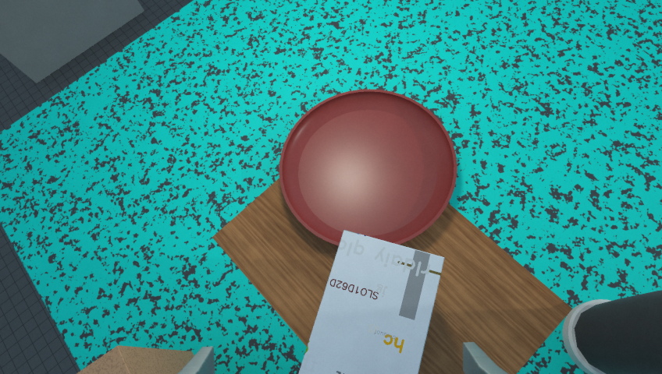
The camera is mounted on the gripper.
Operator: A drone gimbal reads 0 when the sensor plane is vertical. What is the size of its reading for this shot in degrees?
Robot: 67°
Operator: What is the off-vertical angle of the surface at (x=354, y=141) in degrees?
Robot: 90°
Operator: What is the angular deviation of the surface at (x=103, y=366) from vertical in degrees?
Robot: 90°
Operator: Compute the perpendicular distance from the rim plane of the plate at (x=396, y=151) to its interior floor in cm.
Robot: 2.0 cm
